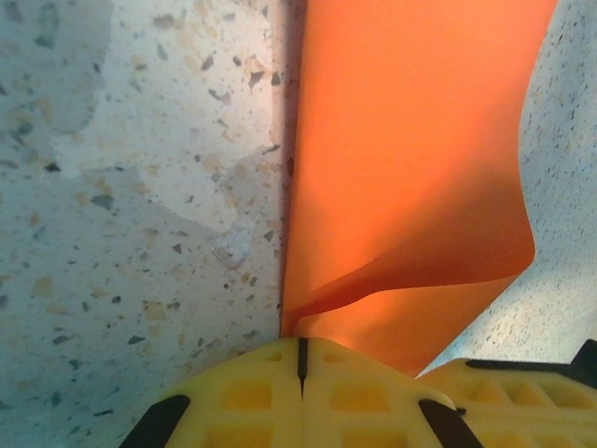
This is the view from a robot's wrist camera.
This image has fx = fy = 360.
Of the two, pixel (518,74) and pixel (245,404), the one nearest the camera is pixel (245,404).
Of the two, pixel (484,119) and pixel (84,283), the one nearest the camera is pixel (84,283).
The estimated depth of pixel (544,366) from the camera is 11.0 centimetres.
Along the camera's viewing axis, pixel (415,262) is 11.2 centimetres out.
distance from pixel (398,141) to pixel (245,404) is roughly 6.9 centimetres
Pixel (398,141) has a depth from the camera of 9.1 centimetres.
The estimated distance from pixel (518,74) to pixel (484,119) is 2.2 centimetres.
